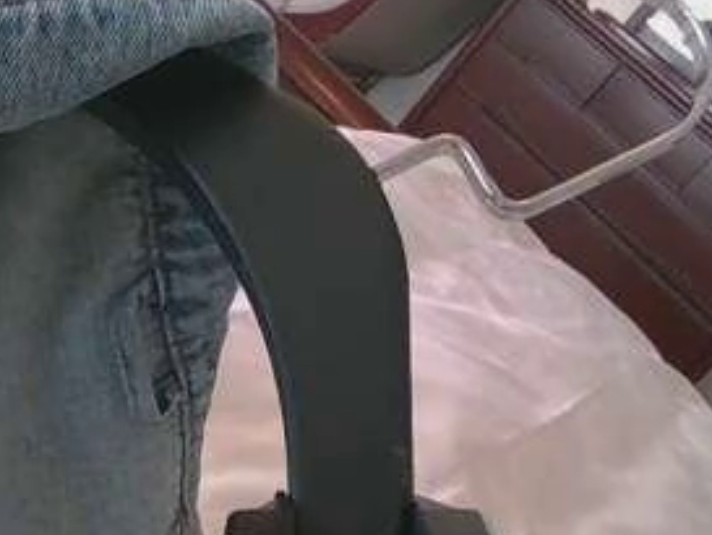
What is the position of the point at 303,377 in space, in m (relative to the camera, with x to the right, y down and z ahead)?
(-0.010, 0.020, 0.187)

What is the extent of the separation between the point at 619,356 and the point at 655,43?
2.32 metres

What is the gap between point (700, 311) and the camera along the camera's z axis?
2888 mm

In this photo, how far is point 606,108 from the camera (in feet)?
9.73

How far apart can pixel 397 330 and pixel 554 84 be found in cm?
293.3

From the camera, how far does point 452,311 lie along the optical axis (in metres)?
1.00

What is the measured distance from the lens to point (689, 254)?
2890 millimetres

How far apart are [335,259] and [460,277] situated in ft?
3.03

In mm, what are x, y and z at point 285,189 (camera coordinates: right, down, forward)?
(-13, -15, 191)

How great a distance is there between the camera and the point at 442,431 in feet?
2.42

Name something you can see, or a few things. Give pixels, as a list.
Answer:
- slim black triangular hanger [311, 293]

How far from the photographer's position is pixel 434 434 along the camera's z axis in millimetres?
728

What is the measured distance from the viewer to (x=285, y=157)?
0.19 metres

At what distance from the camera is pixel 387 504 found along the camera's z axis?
19.2cm

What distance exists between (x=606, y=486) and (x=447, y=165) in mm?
606
